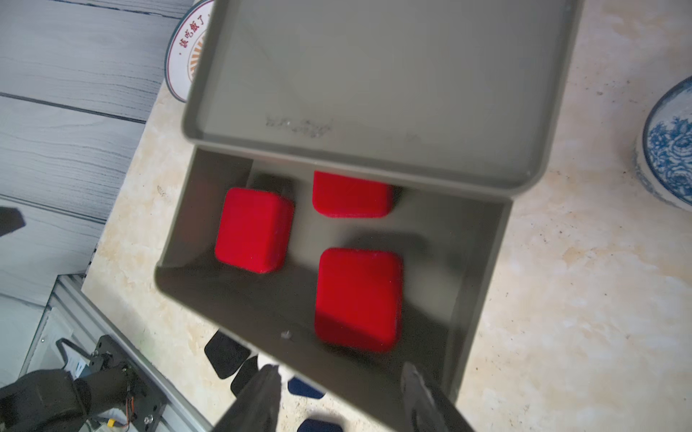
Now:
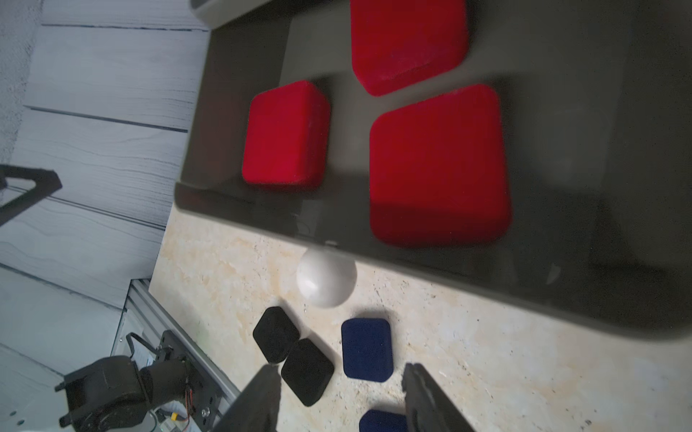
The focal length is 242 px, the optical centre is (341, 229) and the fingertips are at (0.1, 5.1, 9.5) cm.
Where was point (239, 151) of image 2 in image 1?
[217, 230]
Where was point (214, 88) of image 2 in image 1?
[200, 185]
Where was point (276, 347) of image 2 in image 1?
[228, 364]
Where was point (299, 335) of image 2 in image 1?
[249, 354]
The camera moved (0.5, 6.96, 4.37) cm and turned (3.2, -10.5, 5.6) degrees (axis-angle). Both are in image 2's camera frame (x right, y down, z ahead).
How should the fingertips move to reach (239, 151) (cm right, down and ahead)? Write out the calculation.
In image 1: (217, 230)
Lens distortion: small
Corrected for the turn = (217, 230) rotated by (-3.2, 10.5, -5.6) degrees = (270, 252)
Parallax in y = 252 - 151 = 101 px
Pixels from centre = 252 - 229 = 23 px
Depth = (focal length × move down - pixels from centre × move ahead) / parallax = (242 × 6.96 - 23 × 4.37) / 101 = (1684.32 - 100.51) / 101 = 1583.81 / 101 = 15.7 cm
Right of the camera ≈ -6.6 cm
Down from the camera ≈ -4.7 cm
From the fingertips = (right, down, depth) - fingertips = (-6.6, -4.7, 15.7) - (0.1, 5.1, 9.5) = (-6.7, -9.8, 6.2) cm
Would closing now pinch that exact spot? no
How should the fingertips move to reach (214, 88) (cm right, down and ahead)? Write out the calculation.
In image 1: (200, 185)
Lens distortion: small
Corrected for the turn = (200, 185) rotated by (-3.2, 10.5, -5.6) degrees = (252, 213)
Parallax in y = 213 - 88 = 125 px
Pixels from centre = 213 - 229 = -16 px
Depth = (focal length × move down - pixels from centre × move ahead) / parallax = (242 × 6.96 - (-16) × 4.37) / 125 = (1684.32 - (-69.92)) / 125 = 1754.24 / 125 = 14.0 cm
Right of the camera ≈ -7.4 cm
Down from the camera ≈ -7.6 cm
From the fingertips = (right, down, depth) - fingertips = (-7.4, -7.6, 14.0) - (0.1, 5.1, 9.5) = (-7.5, -12.7, 4.5) cm
Would closing now pinch that exact spot? no
